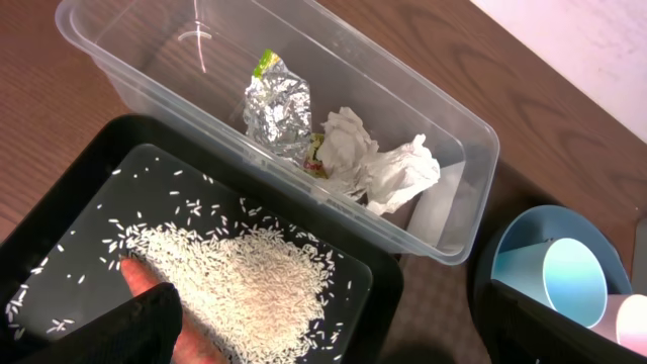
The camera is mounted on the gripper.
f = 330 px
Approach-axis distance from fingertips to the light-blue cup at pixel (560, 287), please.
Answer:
about 0.168m
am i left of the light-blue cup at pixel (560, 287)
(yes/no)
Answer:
yes
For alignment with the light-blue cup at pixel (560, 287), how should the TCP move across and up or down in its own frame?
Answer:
right: 0.227m, down: 0.157m
